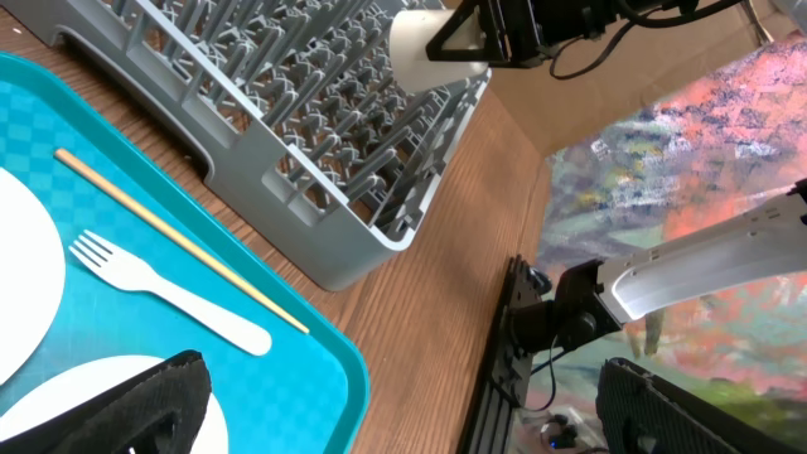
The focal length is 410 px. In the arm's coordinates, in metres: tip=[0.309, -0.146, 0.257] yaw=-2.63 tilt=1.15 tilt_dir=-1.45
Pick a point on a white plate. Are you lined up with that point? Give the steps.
White plate: at (93, 377)
Where the gripper would land, going straight down: (136, 437)
Gap right in the picture ≈ -0.039 m
Gap up in the picture ≈ 0.026 m
Picture right, in the arm's axes = (cos(yaw), sin(yaw)) = (cos(-2.63), sin(-2.63)) = (-0.872, -0.490)
Picture up, in the arm's axes = (-sin(yaw), cos(yaw)) = (0.490, -0.872)
Move = gap right × picture right + gap up × picture up = -0.039 × (-0.872, -0.490) + 0.026 × (0.490, -0.872) = (0.047, -0.004) m
Goal = tip + move = (0.309, -0.146) + (0.047, -0.004) = (0.356, -0.150) m
Distance to move = √(0.047² + (-0.004)²) = 0.047 m
Lined up (within 0.02 m)? 0.047 ≥ 0.02, so no
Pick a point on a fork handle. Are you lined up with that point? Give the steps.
Fork handle: at (250, 338)
Where the gripper would land, going straight down: (136, 437)
Gap right in the picture ≈ 0.059 m
Gap up in the picture ≈ 0.077 m
Picture right, in the arm's axes = (cos(yaw), sin(yaw)) = (cos(-2.63), sin(-2.63)) = (-0.872, -0.490)
Picture up, in the arm's axes = (-sin(yaw), cos(yaw)) = (0.490, -0.872)
Move = gap right × picture right + gap up × picture up = 0.059 × (-0.872, -0.490) + 0.077 × (0.490, -0.872) = (-0.014, -0.096) m
Goal = tip + move = (0.309, -0.146) + (-0.014, -0.096) = (0.295, -0.242) m
Distance to move = √((-0.014)² + (-0.096)²) = 0.097 m
Lined up (within 0.02 m)? 0.097 ≥ 0.02, so no
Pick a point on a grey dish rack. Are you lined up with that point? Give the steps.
Grey dish rack: at (259, 75)
Where the gripper would land, going straight down: (136, 437)
Gap right in the picture ≈ 0.006 m
Gap up in the picture ≈ 0.358 m
Picture right, in the arm's axes = (cos(yaw), sin(yaw)) = (cos(-2.63), sin(-2.63)) = (-0.872, -0.490)
Picture up, in the arm's axes = (-sin(yaw), cos(yaw)) = (0.490, -0.872)
Move = gap right × picture right + gap up × picture up = 0.006 × (-0.872, -0.490) + 0.358 × (0.490, -0.872) = (0.170, -0.315) m
Goal = tip + move = (0.309, -0.146) + (0.170, -0.315) = (0.479, -0.461) m
Distance to move = √(0.170² + (-0.315)²) = 0.358 m
Lined up (within 0.02 m)? 0.358 ≥ 0.02, so no
